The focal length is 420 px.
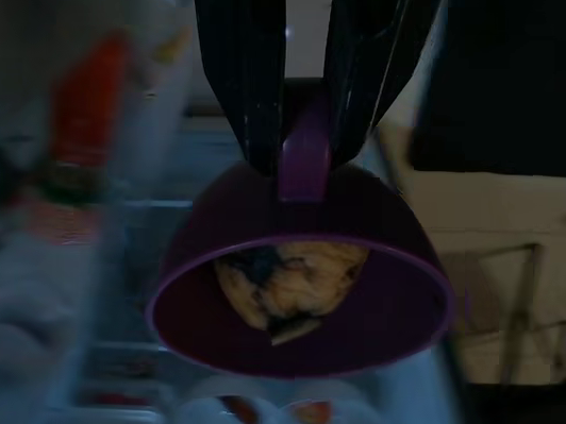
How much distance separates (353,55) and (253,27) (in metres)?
0.017

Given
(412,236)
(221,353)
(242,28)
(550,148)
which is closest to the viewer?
(242,28)

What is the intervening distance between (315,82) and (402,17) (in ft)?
0.085

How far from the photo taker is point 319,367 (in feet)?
0.547

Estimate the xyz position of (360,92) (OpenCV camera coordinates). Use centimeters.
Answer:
(1.4, -2.1, 7.6)

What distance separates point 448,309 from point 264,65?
0.322 feet

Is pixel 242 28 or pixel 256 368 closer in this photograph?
pixel 242 28

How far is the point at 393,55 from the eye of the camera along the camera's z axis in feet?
0.237

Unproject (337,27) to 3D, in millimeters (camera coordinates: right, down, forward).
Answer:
(10, -33, 76)

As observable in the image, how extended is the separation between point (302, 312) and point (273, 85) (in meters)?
0.096

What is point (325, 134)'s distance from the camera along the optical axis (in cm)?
8.6

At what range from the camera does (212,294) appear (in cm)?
16.9

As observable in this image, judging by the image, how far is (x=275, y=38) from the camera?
6.9 centimetres

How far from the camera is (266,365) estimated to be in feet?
0.545

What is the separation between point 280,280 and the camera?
0.141 meters

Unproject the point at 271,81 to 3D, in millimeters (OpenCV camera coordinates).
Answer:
(-2, -23, 74)

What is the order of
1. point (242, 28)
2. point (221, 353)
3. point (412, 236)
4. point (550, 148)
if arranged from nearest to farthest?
point (242, 28) < point (412, 236) < point (221, 353) < point (550, 148)

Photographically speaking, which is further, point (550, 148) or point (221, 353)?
point (550, 148)

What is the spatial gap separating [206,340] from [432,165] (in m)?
0.861

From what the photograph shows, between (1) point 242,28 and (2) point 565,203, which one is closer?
(1) point 242,28

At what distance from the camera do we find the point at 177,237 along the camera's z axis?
0.122m

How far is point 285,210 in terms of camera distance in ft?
0.318
